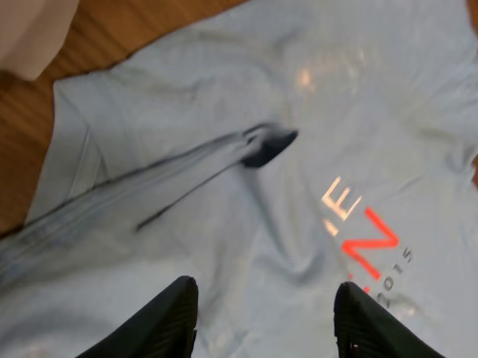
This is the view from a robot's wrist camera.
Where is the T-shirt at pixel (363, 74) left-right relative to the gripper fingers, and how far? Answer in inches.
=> About 2.9 inches to the right.
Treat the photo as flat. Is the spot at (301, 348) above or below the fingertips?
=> The spot at (301, 348) appears below the fingertips in the photo.
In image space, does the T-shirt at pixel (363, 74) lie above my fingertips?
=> Yes.
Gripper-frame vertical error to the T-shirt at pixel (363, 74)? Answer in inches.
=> You'd move 1.4 inches up.
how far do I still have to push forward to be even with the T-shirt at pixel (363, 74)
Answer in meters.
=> 0.189 meters or so.
